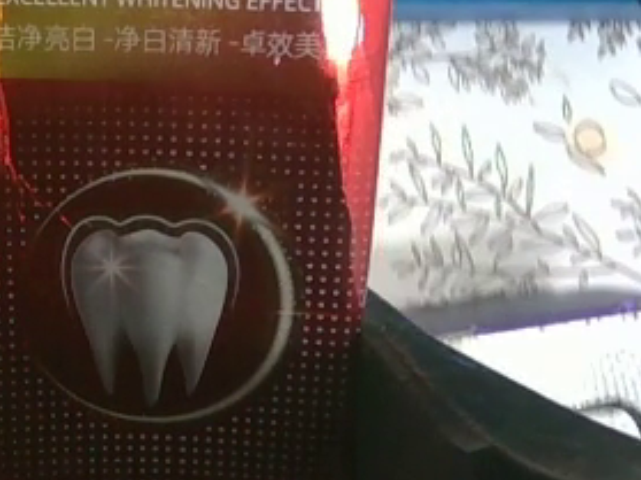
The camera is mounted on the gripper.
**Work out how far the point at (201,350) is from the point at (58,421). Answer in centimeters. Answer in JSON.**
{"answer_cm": 2}

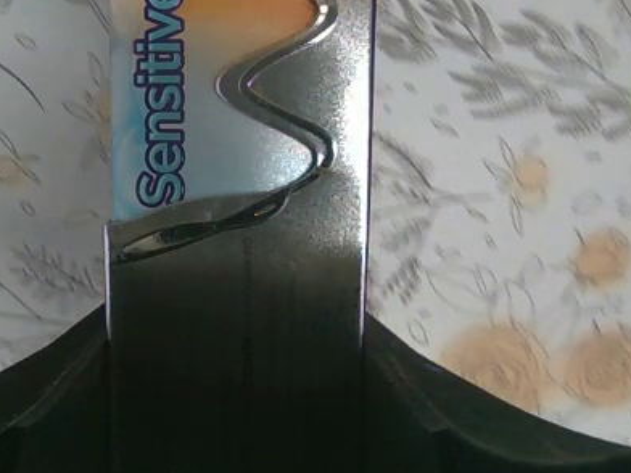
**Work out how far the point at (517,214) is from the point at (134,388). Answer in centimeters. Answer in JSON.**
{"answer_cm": 15}

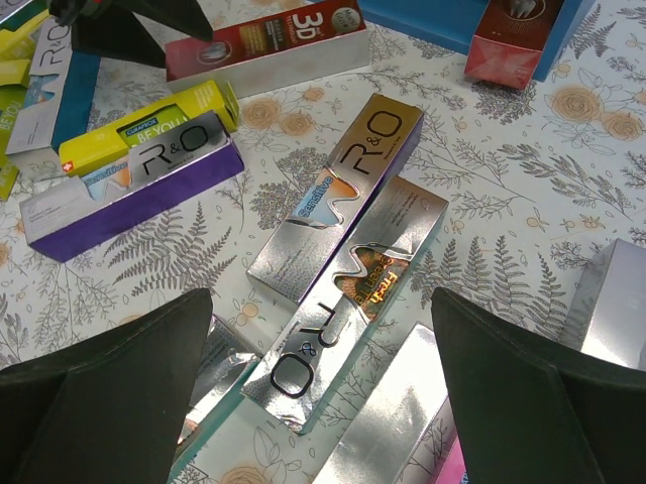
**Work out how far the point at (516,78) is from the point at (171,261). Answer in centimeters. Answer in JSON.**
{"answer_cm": 33}

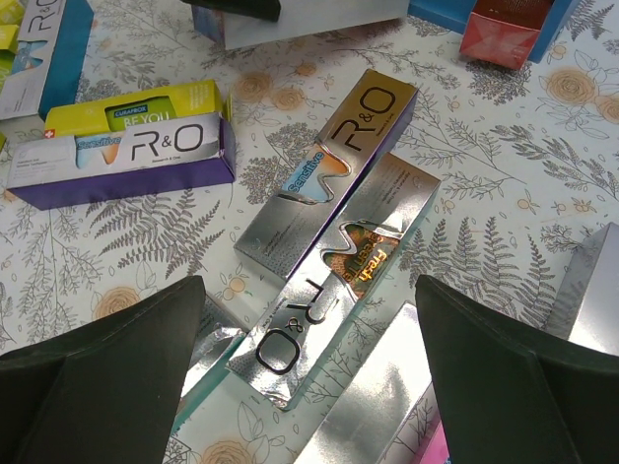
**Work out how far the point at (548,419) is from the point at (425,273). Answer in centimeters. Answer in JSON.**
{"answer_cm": 23}

